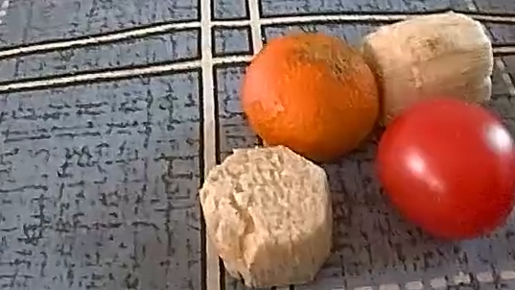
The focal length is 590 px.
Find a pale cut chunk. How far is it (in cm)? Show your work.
Location: (268, 215)
Opposite edges: (259, 147), (276, 287)
Size in the image = √((276 - 259)² + (287 - 147)²) = 141 px
True size ≈ 2.9 cm
Distance = focal length · true size / size in the image = 590 · 2.9 / 141 = 12.1 cm
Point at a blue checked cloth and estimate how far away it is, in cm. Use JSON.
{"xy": [98, 223], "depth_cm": 13.3}
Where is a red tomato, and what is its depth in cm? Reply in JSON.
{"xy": [448, 167], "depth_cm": 11.4}
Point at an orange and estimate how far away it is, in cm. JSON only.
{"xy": [311, 95], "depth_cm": 12.7}
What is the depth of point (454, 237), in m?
0.119
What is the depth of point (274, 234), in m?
0.113
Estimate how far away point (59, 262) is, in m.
0.127
